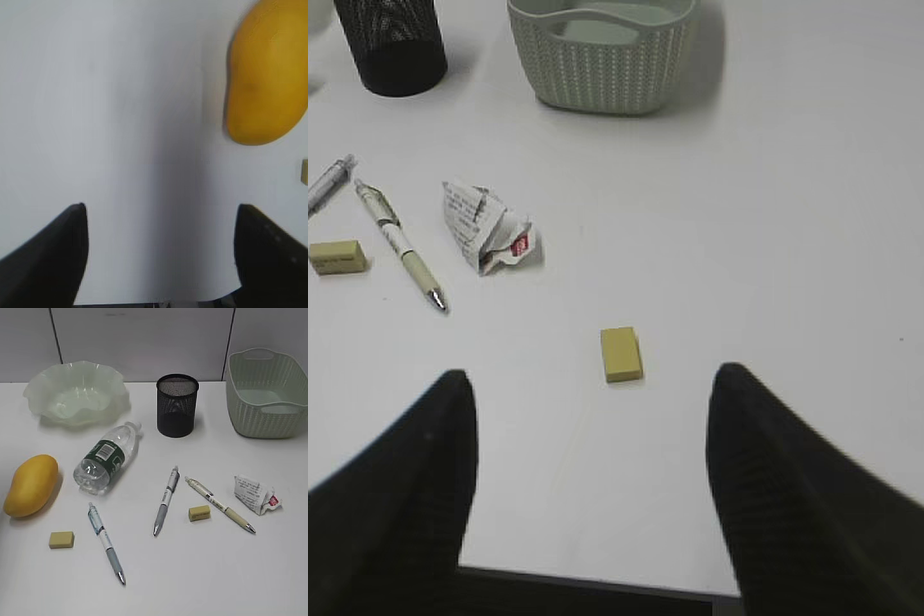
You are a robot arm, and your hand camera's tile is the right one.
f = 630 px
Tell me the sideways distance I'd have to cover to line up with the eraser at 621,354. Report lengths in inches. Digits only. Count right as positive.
+0.8
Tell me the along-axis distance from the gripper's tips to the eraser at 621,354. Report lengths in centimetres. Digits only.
22.4
